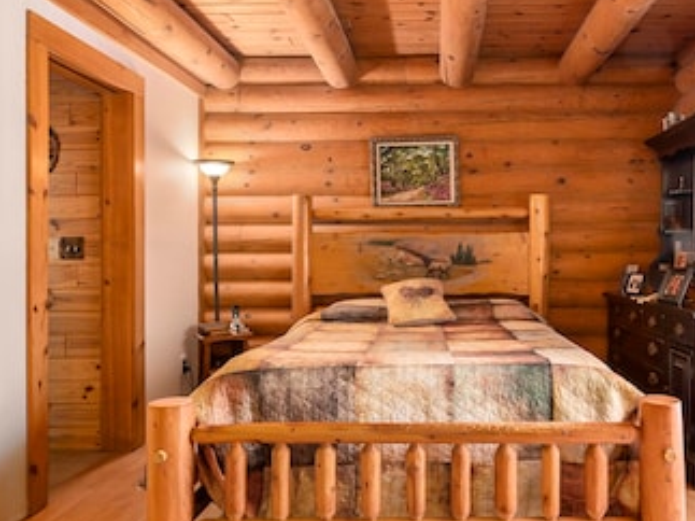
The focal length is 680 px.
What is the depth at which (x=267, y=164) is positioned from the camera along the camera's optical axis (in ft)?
16.1

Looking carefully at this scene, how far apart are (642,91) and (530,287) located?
1.60 m

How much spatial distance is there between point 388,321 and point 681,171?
7.05 feet

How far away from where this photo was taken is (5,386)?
291 cm

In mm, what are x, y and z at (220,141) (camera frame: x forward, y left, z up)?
(4986, 881, 854)

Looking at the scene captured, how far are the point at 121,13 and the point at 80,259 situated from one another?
1.45 m

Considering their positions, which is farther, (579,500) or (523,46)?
(523,46)

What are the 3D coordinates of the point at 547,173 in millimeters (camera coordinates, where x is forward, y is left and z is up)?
(4625, -1408, 610)

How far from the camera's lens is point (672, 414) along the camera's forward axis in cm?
210

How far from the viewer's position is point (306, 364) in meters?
2.52

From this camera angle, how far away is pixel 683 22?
3.85 metres

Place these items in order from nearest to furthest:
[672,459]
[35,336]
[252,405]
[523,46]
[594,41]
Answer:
[672,459], [252,405], [35,336], [594,41], [523,46]

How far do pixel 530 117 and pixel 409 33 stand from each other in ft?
3.48

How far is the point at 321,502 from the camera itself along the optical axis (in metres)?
2.30

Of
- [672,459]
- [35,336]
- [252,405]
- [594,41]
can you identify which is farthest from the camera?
[594,41]

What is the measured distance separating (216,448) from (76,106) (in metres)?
2.59

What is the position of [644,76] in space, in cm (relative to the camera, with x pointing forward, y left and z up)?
(449, -206, 127)

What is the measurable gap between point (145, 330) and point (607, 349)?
2990 mm

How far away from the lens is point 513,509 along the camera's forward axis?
2223 millimetres

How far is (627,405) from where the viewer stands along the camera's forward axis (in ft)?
7.47

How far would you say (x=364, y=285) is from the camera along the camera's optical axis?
4.50 m

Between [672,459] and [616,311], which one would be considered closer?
[672,459]

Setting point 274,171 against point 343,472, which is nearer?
point 343,472
